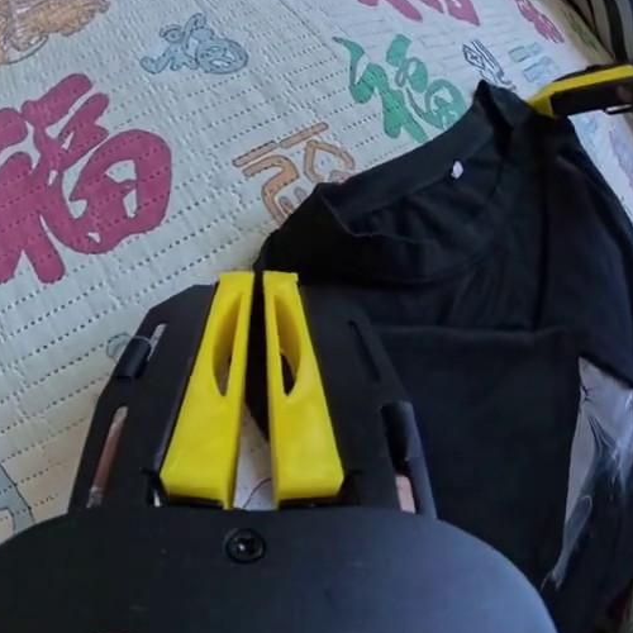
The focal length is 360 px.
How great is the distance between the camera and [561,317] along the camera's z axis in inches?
10.82

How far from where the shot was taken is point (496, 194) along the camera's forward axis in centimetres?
26.5

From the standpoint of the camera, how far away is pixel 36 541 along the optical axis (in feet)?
0.14

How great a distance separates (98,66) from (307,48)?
0.549ft

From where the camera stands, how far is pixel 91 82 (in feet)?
0.59

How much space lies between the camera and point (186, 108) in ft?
0.66

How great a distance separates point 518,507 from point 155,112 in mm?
400

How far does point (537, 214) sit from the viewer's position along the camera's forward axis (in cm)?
28.0

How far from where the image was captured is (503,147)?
0.28 metres

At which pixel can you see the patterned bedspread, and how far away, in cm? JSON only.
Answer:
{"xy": [23, 179], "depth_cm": 16.2}

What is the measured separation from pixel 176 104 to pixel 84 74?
80mm

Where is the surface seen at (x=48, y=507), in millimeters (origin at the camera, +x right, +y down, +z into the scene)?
(-145, 116, 151)

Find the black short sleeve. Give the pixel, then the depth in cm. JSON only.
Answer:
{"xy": [466, 305], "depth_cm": 24.1}

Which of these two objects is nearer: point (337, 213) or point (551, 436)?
point (337, 213)

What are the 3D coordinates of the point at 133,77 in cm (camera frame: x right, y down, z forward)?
(-12.6, -16.8, 19.2)

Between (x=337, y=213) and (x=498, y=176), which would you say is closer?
(x=337, y=213)

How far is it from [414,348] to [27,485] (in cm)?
24.8

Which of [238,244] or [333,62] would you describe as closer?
[238,244]

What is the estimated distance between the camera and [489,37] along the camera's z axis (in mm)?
334
